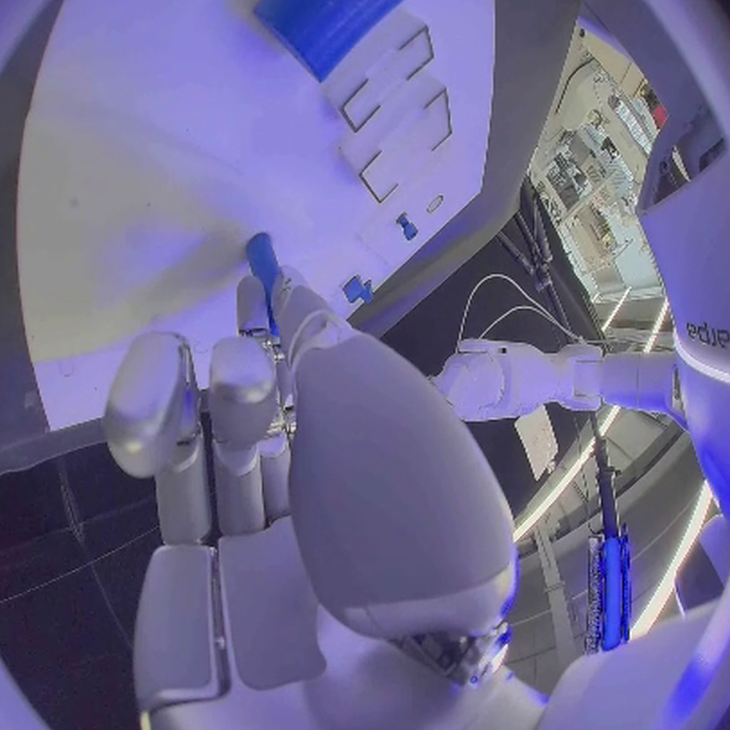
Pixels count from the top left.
Is the surface at (338, 243) nearer to the point the photo was taken from than the surface at (275, 101)?
A) Yes
B) No
=> B
distance camera the surface at (413, 338)
A) 167.0 centimeters
B) 79.8 centimeters
=> B
If I drew a straight line from the surface at (338, 243) to the surface at (275, 101), how long would it be?
A) 20.3 centimeters
B) 12.3 centimeters
=> B
